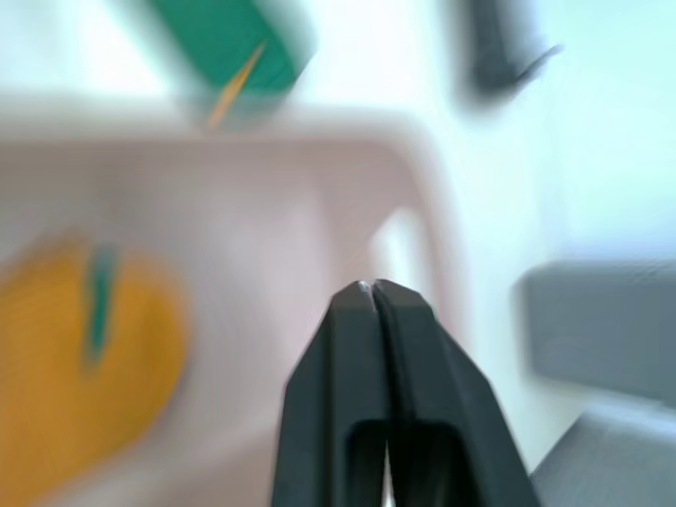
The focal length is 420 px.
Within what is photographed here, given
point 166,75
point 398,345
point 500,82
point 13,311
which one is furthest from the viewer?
point 500,82

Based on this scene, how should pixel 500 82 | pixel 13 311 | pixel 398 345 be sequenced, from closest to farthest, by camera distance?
pixel 398 345 → pixel 13 311 → pixel 500 82

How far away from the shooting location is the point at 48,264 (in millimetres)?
172

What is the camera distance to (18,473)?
15.0 centimetres

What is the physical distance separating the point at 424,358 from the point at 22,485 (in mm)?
170

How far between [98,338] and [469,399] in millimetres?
156

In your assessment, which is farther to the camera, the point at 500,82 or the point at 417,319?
the point at 500,82

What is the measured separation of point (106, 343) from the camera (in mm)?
166

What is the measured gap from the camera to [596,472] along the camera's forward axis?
1.448ft

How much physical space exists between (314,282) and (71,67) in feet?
0.55

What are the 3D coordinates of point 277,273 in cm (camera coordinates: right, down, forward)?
(-3.6, 1.2, 24.3)

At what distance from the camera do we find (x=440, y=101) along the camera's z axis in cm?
36.7

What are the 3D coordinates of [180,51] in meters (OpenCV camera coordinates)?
(-0.085, -0.107, 0.218)

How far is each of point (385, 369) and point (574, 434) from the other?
0.56 metres

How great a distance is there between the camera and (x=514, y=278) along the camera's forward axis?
17.46 inches

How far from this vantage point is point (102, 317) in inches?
6.53

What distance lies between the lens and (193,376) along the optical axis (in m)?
0.21

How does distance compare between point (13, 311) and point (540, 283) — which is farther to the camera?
point (540, 283)

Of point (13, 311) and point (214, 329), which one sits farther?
point (214, 329)

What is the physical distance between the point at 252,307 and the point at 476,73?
290mm

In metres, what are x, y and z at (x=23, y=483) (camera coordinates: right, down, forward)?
(-0.117, 0.085, 0.151)

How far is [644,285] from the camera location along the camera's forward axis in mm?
353

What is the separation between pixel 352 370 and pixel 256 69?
0.22m
